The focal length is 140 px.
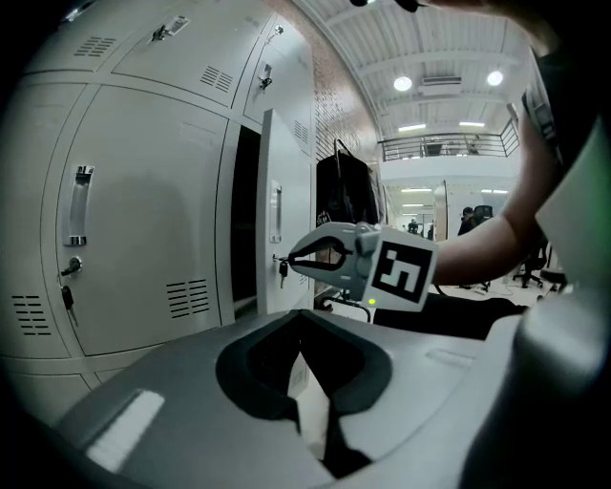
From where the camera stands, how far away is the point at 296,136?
0.419 meters

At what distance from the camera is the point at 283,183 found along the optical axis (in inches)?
10.73

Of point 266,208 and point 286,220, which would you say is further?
point 286,220

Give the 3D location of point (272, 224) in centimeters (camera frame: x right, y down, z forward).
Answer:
(-5.7, -3.2, 23.8)

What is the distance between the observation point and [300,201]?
39.2cm

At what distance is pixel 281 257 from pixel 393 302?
7.77 inches

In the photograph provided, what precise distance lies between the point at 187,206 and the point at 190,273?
0.135m

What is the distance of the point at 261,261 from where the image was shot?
222mm

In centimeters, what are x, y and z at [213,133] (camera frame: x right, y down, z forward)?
(-20.5, -24.6, 23.9)

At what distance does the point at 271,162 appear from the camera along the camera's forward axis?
0.724 ft

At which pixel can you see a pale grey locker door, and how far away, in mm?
(286, 173), 287 mm

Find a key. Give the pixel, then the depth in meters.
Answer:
(283,270), 0.254 meters

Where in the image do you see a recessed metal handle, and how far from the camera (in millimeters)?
(276, 212), 247 millimeters

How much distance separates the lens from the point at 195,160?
22.5cm

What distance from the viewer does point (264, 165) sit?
8.28 inches

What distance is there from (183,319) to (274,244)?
0.261 m

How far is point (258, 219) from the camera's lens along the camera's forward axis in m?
0.218

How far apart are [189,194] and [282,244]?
212 millimetres
